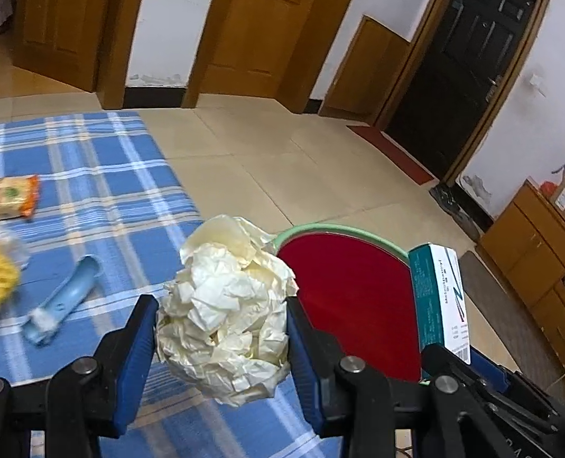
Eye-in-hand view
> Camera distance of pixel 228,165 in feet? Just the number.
4.7
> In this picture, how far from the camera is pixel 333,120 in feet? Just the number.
8.3
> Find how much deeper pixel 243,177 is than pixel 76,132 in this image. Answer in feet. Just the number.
3.6
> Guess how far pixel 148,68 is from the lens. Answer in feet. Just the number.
4.5
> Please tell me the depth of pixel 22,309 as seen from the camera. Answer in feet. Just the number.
0.5
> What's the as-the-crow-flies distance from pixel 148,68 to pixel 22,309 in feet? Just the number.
5.1
